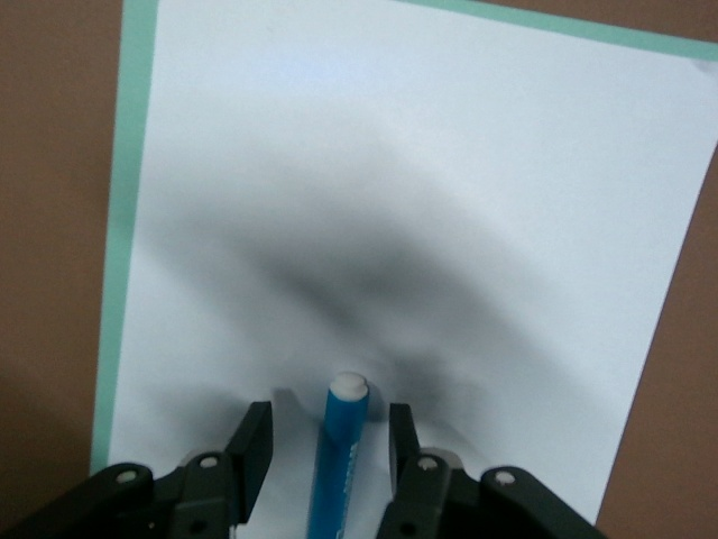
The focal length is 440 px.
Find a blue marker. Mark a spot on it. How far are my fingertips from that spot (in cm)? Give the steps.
Where the fingertips would meet: pixel (333, 429), depth ≈ 16.4 cm
Blue marker: pixel (340, 449), depth ≈ 16.8 cm
Forward = object depth − fingertip depth = 16.8 − 16.4 = 0.4 cm
Right of the fingertips ≈ 0.3 cm
Down from the fingertips ≈ 1.0 cm
Straight-line distance = √(forward² + right² + down²) = √(0.4² + 0.3² + 1.0²) = 1.1 cm
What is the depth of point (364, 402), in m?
0.168
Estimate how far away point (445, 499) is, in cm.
10.4
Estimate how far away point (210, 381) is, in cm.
18.1
